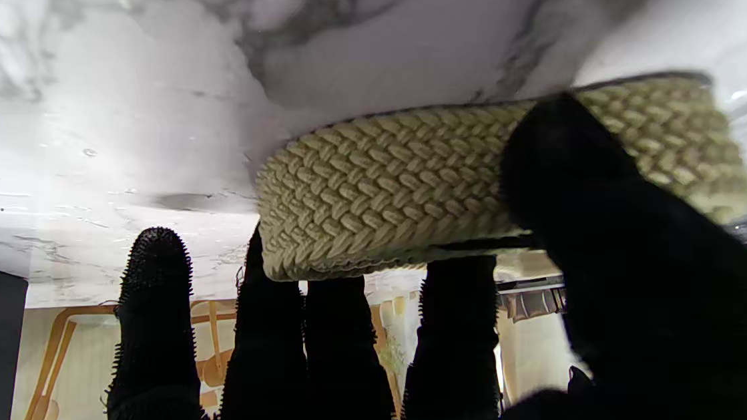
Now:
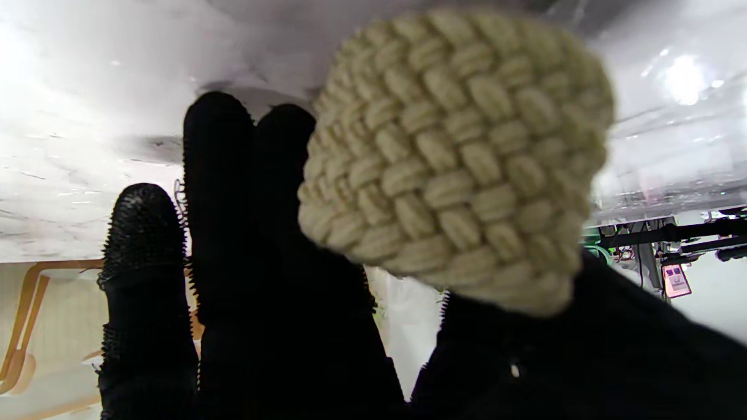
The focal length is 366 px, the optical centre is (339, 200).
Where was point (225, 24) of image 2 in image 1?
[276, 110]
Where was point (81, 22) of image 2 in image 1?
[175, 113]
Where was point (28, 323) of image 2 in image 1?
[54, 368]
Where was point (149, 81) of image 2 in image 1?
[212, 150]
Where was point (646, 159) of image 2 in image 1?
hidden
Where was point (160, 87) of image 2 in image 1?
[220, 153]
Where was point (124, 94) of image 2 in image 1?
[191, 159]
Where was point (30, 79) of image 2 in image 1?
[125, 151]
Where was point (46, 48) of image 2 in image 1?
[145, 130]
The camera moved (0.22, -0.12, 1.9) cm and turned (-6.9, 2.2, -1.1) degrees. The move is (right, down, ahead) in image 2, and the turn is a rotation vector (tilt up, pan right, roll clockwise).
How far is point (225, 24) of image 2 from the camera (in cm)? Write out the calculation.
In image 1: (276, 110)
Lens distortion: small
Corrected for the turn = (276, 110) rotated by (6.9, -2.2, 1.1) degrees = (261, 59)
Disparity in x = 261 - 225 = 36 px
Pixels from centre = 261 - 339 = -78 px
Depth = (focal length × move right - pixels from centre × move ahead) / disparity = (366 × 0.22 - (-78) × 1.9) / 36 = (80.52 - (-148.2)) / 36 = 228.72 / 36 = 6.4 cm
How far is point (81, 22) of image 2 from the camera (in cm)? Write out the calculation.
In image 1: (175, 113)
Lens distortion: small
Corrected for the turn = (175, 113) rotated by (6.9, -2.2, 1.1) degrees = (153, 59)
Disparity in x = 153 - 81 = 72 px
Pixels from centre = 153 - 339 = -186 px
Depth = (focal length × move right - pixels from centre × move ahead) / disparity = (366 × 0.22 - (-186) × 1.9) / 72 = (80.52 - (-353.4)) / 72 = 433.92 / 72 = 6.0 cm
